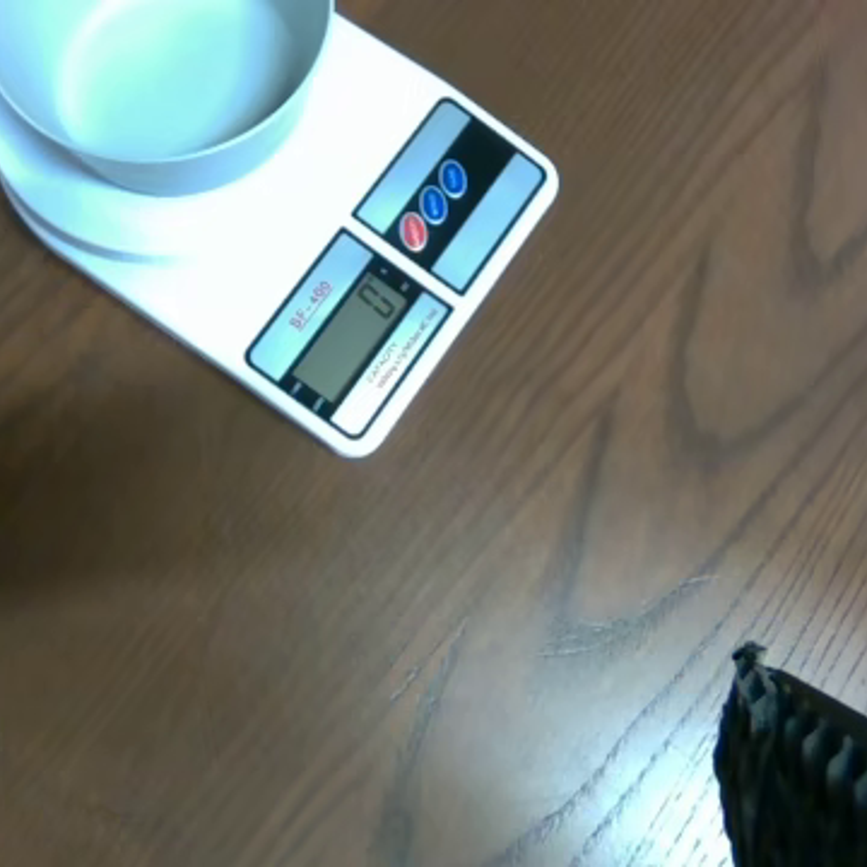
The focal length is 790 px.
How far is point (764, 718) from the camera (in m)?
0.09
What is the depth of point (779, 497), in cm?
31.6
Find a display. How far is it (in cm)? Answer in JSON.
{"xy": [355, 333], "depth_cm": 30.6}
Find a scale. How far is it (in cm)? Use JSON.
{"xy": [316, 268], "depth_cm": 30.7}
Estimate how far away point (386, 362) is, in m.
0.31
